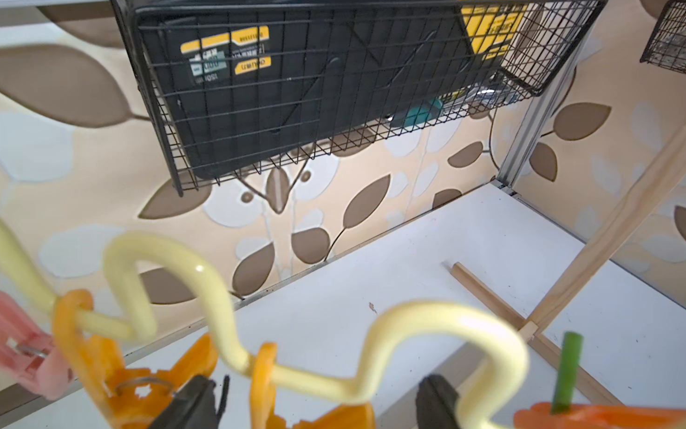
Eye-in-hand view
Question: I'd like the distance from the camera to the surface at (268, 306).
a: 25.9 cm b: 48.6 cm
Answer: b

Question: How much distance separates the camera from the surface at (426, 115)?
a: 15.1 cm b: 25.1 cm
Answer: b

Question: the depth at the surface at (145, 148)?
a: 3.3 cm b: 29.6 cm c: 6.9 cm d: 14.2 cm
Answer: b

